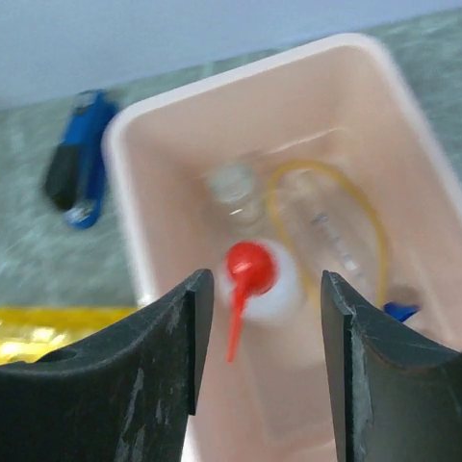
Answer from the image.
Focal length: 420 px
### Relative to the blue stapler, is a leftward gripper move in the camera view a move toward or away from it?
toward

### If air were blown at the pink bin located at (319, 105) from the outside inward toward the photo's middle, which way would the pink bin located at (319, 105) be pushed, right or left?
left

